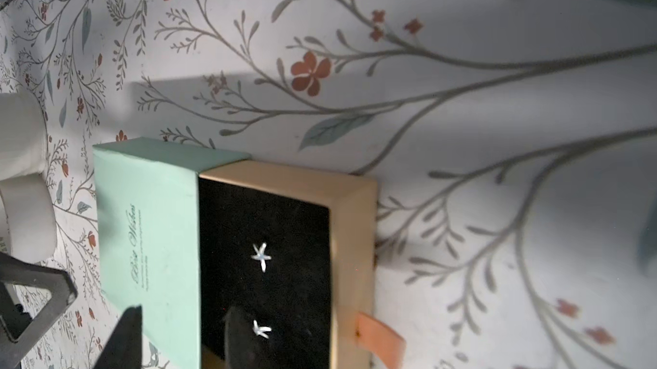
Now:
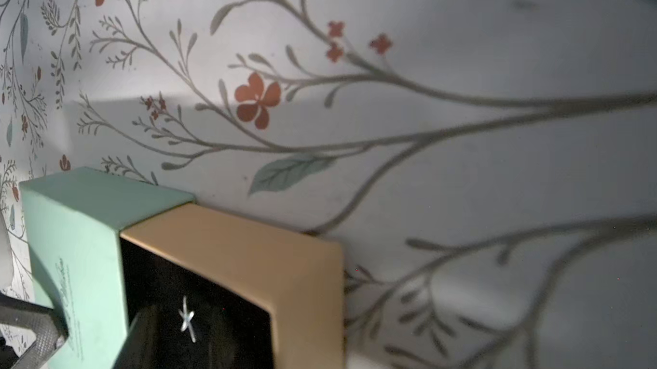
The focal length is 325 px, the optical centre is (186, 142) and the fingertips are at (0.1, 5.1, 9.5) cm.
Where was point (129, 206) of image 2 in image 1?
[200, 158]
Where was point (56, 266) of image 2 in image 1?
[126, 212]
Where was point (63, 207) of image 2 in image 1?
[142, 160]
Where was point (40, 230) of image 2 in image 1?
[112, 184]
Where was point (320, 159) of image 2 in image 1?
[362, 116]
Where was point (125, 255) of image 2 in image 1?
[202, 193]
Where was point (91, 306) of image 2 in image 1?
[162, 241]
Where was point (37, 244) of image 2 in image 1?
[108, 197]
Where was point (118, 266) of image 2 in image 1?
[195, 202]
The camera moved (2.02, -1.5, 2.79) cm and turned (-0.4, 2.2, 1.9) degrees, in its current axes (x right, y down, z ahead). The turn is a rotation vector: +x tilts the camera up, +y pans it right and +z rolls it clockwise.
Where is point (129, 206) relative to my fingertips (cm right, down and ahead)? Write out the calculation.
Match in image 1: (200, 158)
Lens distortion: small
Without the rotation = (200, 158) rotated by (0.4, -2.2, -1.9) degrees = (188, 155)
Shift in x = 188 - 129 = 59 px
Pixels from centre = 188 - 186 = 2 px
Depth = (focal length * move right - pixels from centre * move ahead) / shift = (325 * 2.02 - 2 * 2.79) / 59 = (656.5 - 5.58) / 59 = 650.92 / 59 = 11.0 cm
Right of the camera ≈ -1.9 cm
Down from the camera ≈ 2.0 cm
From the fingertips = (right, down, depth) - fingertips = (-1.9, 2.0, 11.0) - (0.1, 5.1, 9.5) = (-2.0, -3.1, 1.5) cm
Between the fingers? no
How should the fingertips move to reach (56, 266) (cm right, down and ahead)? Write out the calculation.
Match in image 1: (126, 212)
Lens distortion: small
Without the rotation = (126, 212) rotated by (0.4, -2.2, -1.9) degrees = (115, 212)
Shift in x = 115 - 56 = 59 px
Pixels from centre = 115 - 186 = -71 px
Depth = (focal length * move right - pixels from centre * move ahead) / shift = (325 * 2.02 - (-71) * 2.79) / 59 = (656.5 - (-198.09)) / 59 = 854.59 / 59 = 14.5 cm
Right of the camera ≈ -5.8 cm
Down from the camera ≈ 5.2 cm
From the fingertips = (right, down, depth) - fingertips = (-5.8, 5.2, 14.5) - (0.1, 5.1, 9.5) = (-5.9, 0.1, 5.0) cm
Between the fingers? no
